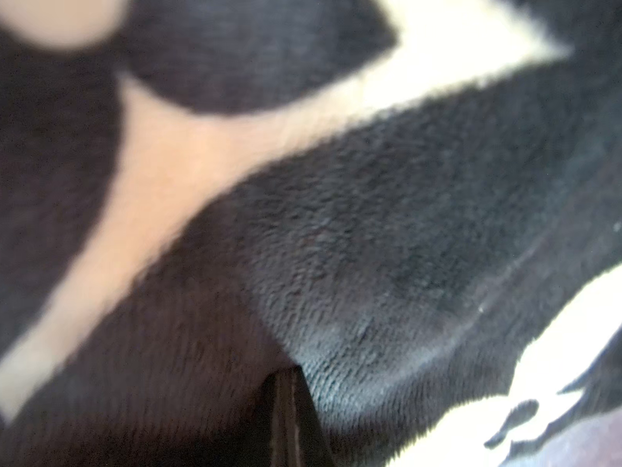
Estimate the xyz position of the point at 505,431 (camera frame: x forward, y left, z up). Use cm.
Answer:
(16.4, -11.2, -10.8)

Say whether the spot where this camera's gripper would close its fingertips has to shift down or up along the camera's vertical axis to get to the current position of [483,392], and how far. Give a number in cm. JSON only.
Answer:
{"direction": "down", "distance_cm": 2.2}

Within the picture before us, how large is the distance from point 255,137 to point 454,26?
47 mm

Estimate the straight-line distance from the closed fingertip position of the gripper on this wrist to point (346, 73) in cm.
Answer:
9.2

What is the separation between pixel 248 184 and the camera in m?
0.06

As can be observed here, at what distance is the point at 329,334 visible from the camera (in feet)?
0.27

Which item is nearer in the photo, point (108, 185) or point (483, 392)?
point (108, 185)

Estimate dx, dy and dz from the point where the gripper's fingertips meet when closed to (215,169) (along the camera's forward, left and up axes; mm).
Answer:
(-39, 12, 63)

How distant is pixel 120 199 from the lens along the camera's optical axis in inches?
2.00

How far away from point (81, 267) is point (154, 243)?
0.051 ft

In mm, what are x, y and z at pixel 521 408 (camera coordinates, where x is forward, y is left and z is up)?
(158, -116, -91)

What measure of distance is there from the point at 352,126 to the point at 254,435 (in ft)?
0.24

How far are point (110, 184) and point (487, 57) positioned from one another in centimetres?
8.5

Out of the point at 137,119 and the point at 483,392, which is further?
the point at 483,392

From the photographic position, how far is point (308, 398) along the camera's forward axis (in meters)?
0.08

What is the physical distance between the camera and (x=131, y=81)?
0.05m

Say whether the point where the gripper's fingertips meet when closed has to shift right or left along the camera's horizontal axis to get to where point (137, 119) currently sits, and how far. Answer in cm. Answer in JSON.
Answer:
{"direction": "left", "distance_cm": 2.5}

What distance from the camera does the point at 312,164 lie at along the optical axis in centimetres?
6.3

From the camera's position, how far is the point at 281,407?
7.2 centimetres

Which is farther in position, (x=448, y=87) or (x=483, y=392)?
(x=483, y=392)

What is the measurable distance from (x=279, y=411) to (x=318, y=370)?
0.064 feet

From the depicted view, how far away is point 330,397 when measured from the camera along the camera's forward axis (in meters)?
0.10

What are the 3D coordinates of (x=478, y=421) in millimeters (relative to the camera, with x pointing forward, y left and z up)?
(148, -87, -92)

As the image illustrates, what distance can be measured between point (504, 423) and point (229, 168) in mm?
198

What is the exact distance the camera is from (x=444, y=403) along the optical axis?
12.9 centimetres
